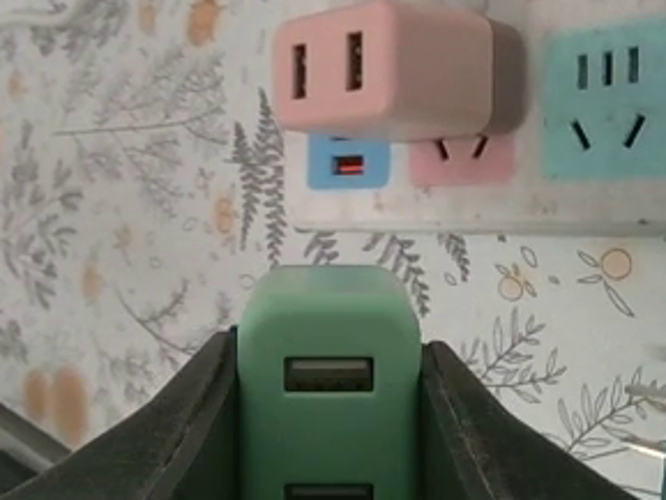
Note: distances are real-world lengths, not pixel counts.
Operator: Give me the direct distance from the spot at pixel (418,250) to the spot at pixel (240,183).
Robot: roughly 3.8 inches
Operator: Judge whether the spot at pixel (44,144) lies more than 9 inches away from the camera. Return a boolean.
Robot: true
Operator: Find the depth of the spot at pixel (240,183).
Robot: roughly 13.8 inches
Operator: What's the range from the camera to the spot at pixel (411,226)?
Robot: roughly 9.6 inches
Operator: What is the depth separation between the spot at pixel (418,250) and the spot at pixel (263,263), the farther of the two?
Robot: roughly 2.3 inches
